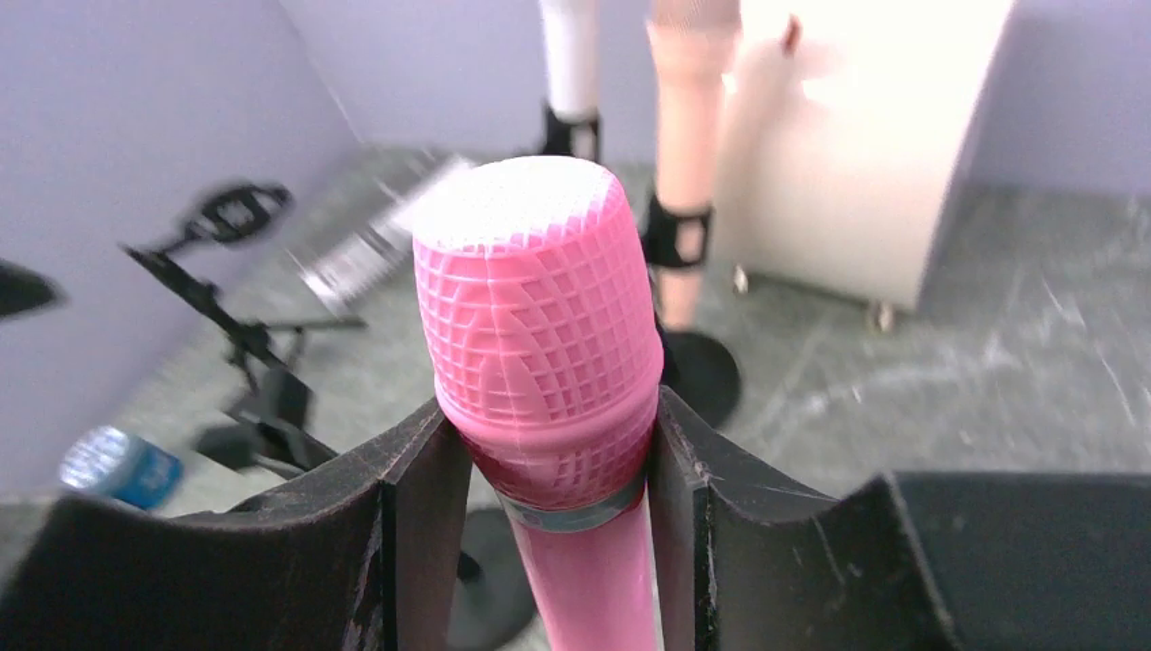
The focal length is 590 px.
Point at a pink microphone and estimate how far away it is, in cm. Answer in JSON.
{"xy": [534, 290], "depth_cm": 9.2}
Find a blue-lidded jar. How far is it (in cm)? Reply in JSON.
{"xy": [117, 467], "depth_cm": 54.3}
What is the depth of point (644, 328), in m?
0.11
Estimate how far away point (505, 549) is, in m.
0.45
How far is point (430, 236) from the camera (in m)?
0.10
